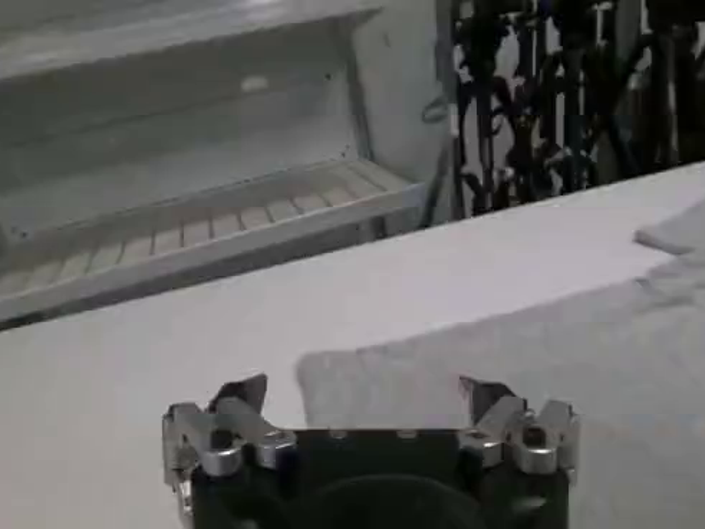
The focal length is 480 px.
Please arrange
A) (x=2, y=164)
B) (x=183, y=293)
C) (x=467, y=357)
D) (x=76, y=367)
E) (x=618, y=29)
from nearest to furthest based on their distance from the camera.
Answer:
(x=467, y=357) < (x=76, y=367) < (x=183, y=293) < (x=2, y=164) < (x=618, y=29)

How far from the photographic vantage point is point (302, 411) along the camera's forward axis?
32.1 cm

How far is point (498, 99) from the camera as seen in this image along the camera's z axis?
1.05 m

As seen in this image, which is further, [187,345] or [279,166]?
[279,166]

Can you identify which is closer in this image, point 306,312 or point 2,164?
point 306,312

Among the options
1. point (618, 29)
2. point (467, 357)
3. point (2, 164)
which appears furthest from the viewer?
point (618, 29)

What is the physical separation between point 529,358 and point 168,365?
287mm

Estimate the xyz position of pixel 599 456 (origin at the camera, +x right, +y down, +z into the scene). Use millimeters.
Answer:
(127, 99, 247)

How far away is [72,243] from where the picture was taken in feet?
3.23

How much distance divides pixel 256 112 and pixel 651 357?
1.04 meters

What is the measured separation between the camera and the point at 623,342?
0.33 metres

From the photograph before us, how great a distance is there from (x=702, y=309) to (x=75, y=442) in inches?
18.16

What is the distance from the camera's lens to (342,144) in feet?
4.11

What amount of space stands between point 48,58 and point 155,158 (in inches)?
15.89

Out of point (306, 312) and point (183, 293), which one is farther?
point (183, 293)

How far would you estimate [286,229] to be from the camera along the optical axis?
0.90m

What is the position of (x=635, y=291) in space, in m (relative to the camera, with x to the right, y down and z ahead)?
(0.228, 0.022, 0.389)

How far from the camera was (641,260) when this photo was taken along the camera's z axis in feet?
1.42

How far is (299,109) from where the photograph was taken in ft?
3.91

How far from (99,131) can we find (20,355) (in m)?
0.77

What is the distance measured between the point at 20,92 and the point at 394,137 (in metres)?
0.85

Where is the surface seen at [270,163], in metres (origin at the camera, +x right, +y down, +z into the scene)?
(-0.211, -0.259, 1.214)

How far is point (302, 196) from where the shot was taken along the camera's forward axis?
3.374ft
